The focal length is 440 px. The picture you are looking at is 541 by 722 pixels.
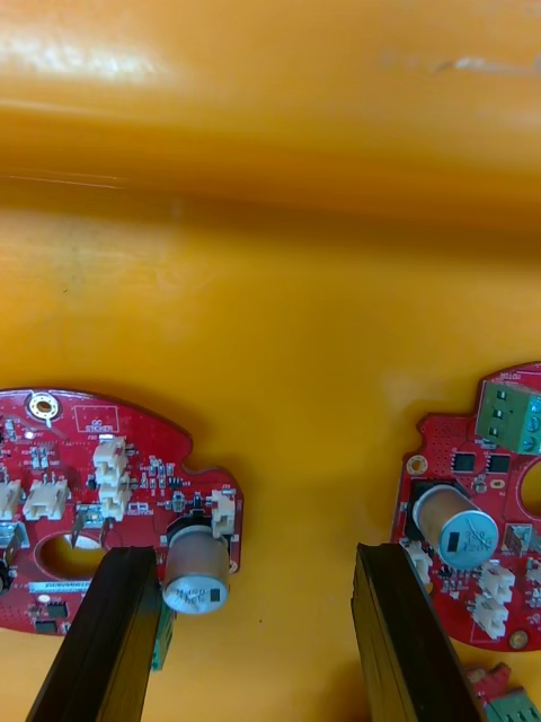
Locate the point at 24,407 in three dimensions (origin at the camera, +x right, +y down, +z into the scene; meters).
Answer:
(-0.057, 0.014, 0.107)

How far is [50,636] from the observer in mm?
139

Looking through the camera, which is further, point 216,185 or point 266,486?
point 266,486

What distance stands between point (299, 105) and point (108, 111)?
42 millimetres

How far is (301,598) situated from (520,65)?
0.16 metres

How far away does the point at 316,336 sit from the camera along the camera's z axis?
0.377 feet

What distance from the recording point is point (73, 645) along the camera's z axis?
0.08 metres

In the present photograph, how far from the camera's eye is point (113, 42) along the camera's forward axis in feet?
0.30

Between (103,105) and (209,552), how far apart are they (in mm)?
108

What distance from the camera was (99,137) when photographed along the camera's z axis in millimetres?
97

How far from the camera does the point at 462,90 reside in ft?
0.33

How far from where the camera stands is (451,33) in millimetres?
97

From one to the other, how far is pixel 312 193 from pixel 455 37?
45 mm

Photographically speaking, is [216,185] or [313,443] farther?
[313,443]

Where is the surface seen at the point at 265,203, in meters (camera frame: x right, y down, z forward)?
(0.001, -0.034, 0.104)

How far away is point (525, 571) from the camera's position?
13.1 cm

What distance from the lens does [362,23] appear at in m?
0.10

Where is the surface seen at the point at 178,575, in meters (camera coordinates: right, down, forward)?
(-0.020, 0.055, 0.106)

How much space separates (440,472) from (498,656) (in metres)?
0.09

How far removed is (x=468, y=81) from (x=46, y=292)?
11.0 cm

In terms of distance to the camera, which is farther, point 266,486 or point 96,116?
point 266,486
